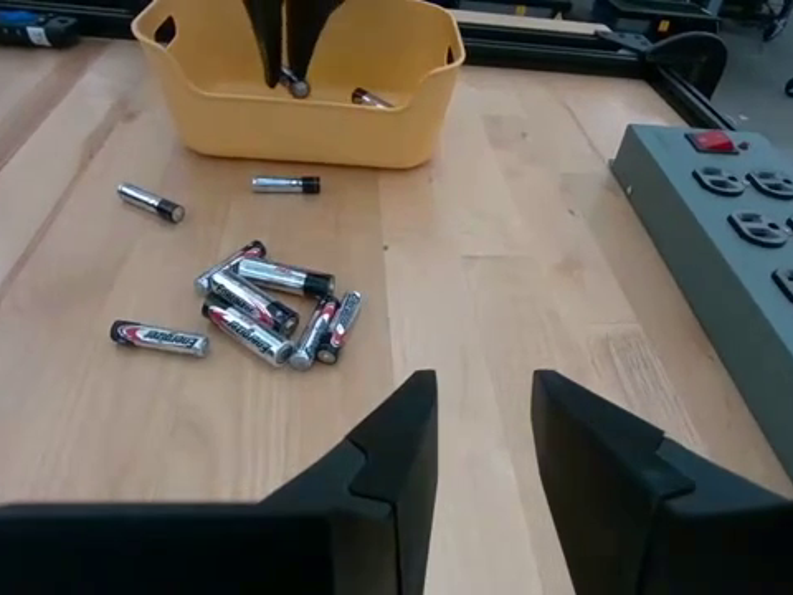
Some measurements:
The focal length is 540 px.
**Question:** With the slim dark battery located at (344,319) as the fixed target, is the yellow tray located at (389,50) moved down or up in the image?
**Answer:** down

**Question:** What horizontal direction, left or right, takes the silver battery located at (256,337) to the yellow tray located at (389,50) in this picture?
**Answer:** right

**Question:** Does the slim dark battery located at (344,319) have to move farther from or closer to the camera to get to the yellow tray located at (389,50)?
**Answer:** farther

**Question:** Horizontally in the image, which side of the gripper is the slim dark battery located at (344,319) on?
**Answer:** left

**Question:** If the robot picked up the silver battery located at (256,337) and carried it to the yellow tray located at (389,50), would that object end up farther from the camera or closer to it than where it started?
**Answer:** farther

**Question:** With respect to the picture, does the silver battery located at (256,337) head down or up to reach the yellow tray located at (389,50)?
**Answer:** up

